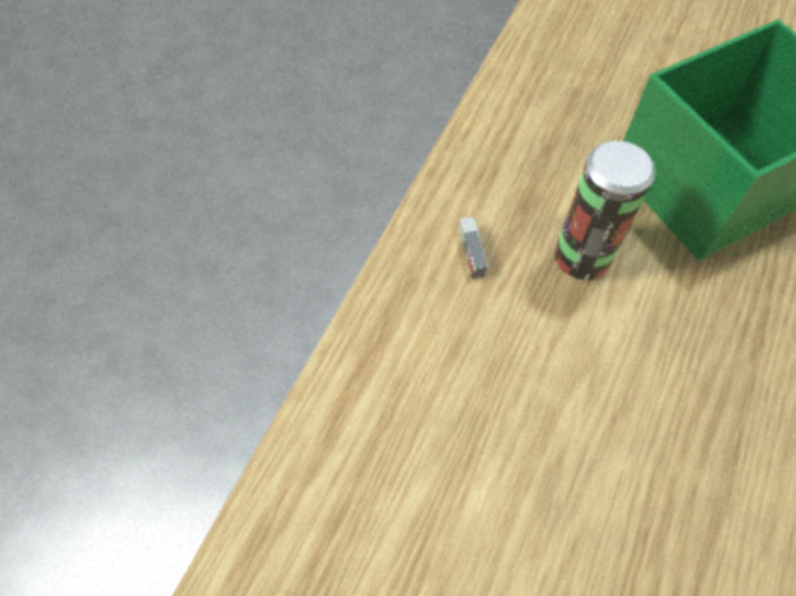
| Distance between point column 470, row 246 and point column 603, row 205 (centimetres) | 13.3 |
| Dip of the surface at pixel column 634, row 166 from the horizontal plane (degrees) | 0 |
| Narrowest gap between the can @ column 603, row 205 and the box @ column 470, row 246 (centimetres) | 6.7 |
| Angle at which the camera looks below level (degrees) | 60 |
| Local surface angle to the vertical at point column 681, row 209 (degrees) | 0 |
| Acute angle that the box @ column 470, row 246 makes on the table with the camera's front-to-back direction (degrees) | 10 |
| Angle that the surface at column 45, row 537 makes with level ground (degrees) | 0 |
